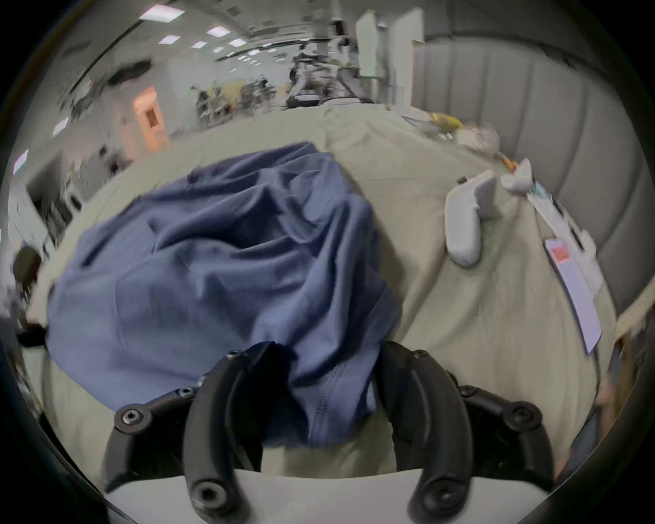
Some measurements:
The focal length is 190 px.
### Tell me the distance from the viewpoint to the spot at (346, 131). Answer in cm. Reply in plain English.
29.0 centimeters from the camera.

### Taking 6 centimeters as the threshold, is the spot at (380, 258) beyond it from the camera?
yes

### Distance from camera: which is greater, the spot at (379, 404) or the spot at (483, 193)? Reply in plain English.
It would be the spot at (483, 193).

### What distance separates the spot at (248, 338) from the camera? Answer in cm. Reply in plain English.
The camera is 10.4 centimeters from the spot at (248, 338).

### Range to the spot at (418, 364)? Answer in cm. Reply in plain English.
Roughly 7.2 centimeters.

